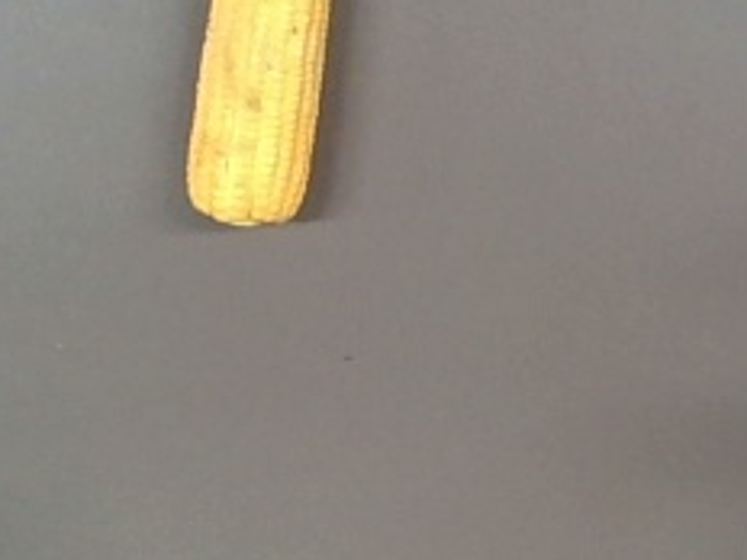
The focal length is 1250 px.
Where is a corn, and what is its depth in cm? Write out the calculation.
Location: (268, 8)
Edge pixels: (208, 30), (323, 46)
Size in pixels = sqrt((323 - 208)^2 + (46 - 30)^2) = 116 px
True size: about 4.7 cm
Distance from the camera = focal length * true size / size in pixels = 1250 * 4.7 / 116 = 50.6 cm
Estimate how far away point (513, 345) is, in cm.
58.2
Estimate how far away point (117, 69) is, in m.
0.551
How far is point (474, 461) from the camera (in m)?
0.593
